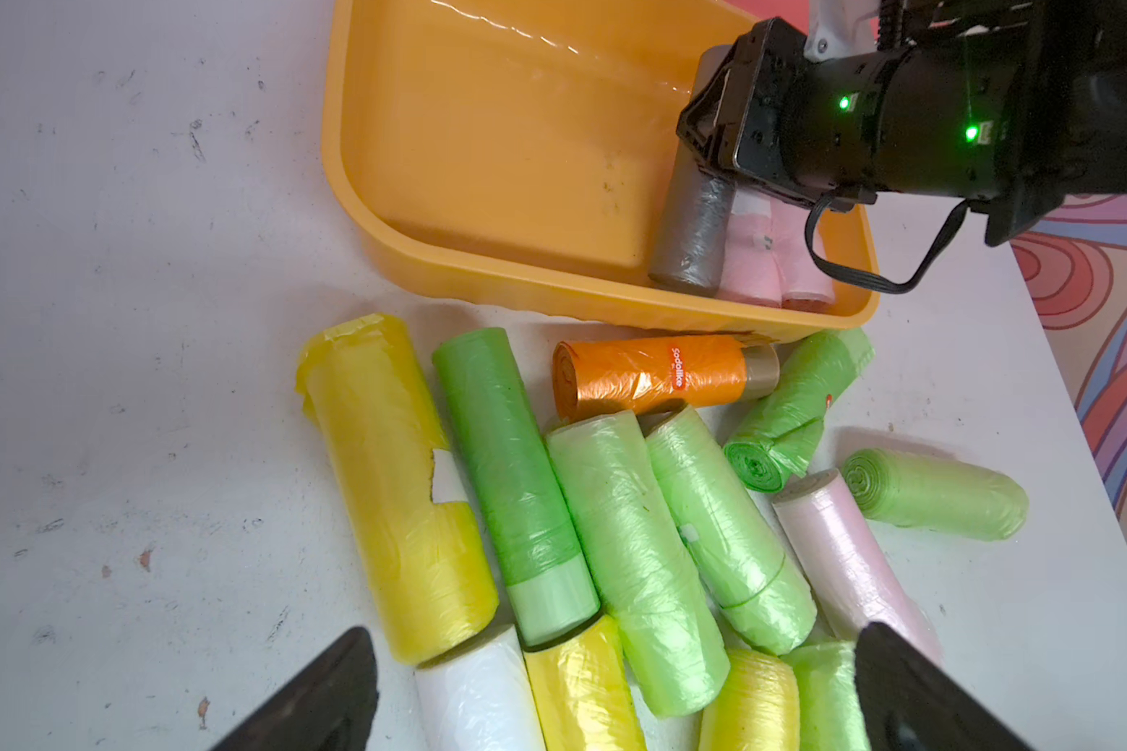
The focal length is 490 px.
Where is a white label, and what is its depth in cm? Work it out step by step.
Location: (446, 483)
Endpoints: (445, 450), (449, 502)
Size in the image = √((449 − 445)² + (502 − 450)²) = 52 px
Actual size ≈ 2.2 cm
Distance from the camera = focal length × actual size ÷ size in the image = 490 × 2.2 ÷ 52 = 20.7 cm
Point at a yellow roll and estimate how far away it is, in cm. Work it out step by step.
Location: (359, 381)
Endpoints: (339, 325), (455, 645)
Size in the image = √((455 − 339)² + (645 − 325)²) = 340 px
Actual size ≈ 14.0 cm
Distance from the camera = focal length × actual size ÷ size in the image = 490 × 14.0 ÷ 340 = 20.2 cm
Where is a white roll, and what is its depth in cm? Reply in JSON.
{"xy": [480, 718], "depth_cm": 20.3}
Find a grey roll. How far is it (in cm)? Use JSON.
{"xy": [687, 254], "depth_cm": 32.0}
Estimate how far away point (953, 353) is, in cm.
48.2
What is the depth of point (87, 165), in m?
0.235
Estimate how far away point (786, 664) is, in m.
0.265
